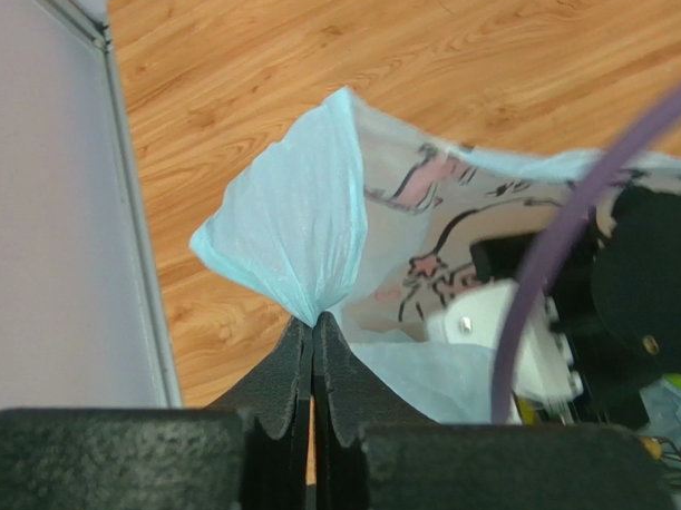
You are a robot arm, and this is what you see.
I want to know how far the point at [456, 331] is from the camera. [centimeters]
From the viewpoint of this photo, the point at [456, 331] is 21.9 cm away.
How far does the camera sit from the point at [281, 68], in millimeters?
From where the picture was taken, the point at [281, 68] is about 571 mm away.
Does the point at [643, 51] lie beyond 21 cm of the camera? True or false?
true
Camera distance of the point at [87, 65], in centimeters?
The point at [87, 65] has a depth from the camera of 67.7 cm.
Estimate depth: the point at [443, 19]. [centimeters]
The depth of the point at [443, 19] is 52.9 cm.
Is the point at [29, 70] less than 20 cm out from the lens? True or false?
false
